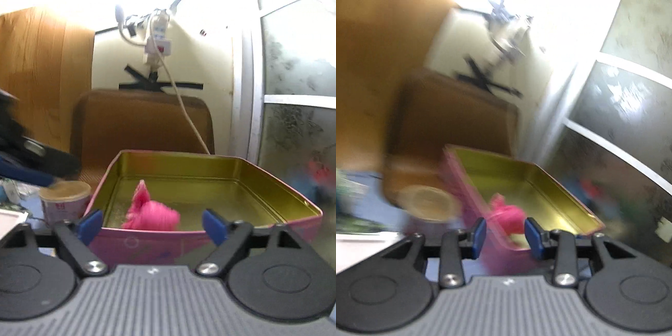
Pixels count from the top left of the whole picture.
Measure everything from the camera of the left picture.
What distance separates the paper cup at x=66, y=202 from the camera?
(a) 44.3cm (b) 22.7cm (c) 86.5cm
(b) 22.7cm
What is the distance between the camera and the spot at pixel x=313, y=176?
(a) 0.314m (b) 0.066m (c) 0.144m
(a) 0.314m
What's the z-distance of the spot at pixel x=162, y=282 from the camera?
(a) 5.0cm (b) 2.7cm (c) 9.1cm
(a) 5.0cm
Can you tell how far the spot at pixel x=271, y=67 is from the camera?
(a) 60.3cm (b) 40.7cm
(b) 40.7cm
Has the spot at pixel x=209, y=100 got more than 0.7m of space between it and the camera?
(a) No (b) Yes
(a) No
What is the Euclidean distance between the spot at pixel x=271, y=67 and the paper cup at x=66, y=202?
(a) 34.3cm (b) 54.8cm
(b) 54.8cm
